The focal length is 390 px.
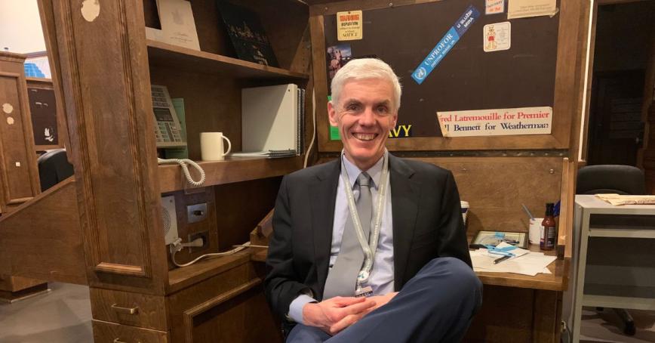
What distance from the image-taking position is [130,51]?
114cm

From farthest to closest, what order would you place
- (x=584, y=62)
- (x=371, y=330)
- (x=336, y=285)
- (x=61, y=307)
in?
(x=61, y=307)
(x=584, y=62)
(x=336, y=285)
(x=371, y=330)

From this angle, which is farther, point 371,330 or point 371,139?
point 371,139

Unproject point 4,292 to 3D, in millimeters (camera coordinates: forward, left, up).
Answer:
(3199, 2680, -1004)

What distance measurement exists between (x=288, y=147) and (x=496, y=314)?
49.1 inches

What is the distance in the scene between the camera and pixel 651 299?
202 cm

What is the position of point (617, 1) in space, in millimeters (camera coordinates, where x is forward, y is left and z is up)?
(2951, -2219, 1301)

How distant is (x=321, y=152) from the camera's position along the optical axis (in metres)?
2.09

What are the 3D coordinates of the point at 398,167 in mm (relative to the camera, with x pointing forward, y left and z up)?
(1357, -248, 15)

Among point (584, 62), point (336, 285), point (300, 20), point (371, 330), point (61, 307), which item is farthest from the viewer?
point (61, 307)

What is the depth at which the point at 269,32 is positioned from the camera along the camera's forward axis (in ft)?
7.00

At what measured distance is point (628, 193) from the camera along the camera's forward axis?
2350 mm

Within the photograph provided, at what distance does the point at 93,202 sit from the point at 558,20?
1885 mm

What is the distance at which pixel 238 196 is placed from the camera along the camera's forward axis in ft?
6.40

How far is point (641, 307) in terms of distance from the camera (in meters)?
1.98

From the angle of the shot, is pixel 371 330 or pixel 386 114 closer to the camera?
pixel 371 330

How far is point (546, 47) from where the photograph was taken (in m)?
1.61

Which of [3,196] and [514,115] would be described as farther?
[3,196]

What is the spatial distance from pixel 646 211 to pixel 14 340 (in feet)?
11.9

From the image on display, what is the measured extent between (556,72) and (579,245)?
848 millimetres

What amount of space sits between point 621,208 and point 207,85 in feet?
6.40

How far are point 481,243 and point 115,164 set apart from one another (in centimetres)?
144

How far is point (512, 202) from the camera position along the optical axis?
5.69 ft
